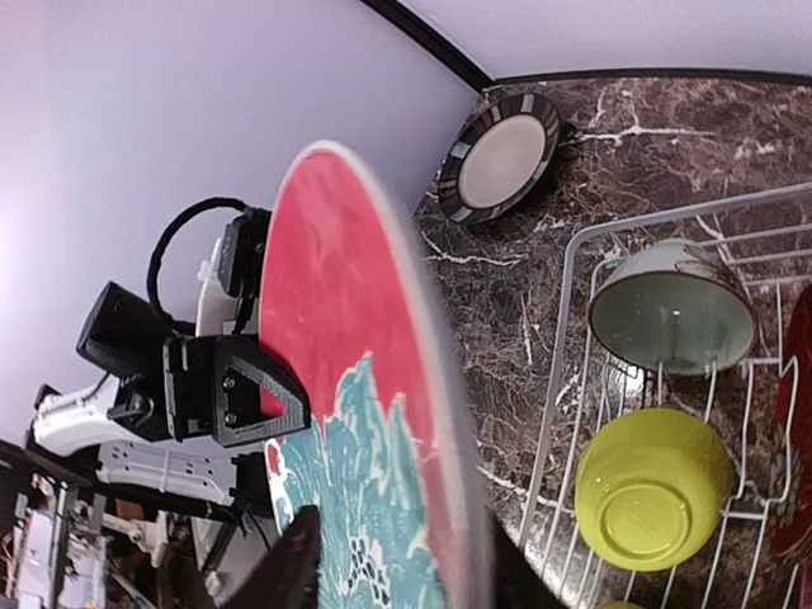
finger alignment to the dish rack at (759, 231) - Right: 31 centimetres, then up: 3 centimetres.
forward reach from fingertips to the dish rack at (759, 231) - 22 centimetres.
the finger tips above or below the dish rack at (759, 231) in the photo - Below.
